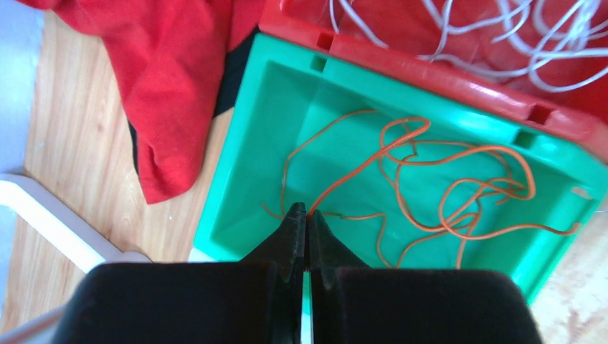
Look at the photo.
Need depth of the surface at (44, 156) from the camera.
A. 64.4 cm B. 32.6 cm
B.
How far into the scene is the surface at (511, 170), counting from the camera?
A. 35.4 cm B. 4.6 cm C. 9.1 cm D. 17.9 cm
D.
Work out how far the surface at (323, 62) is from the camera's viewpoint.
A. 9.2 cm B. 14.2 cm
B.
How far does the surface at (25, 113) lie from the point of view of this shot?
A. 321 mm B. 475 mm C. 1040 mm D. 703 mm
A.
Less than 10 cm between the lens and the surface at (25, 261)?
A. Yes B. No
B.
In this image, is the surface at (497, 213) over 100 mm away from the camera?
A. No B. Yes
B.
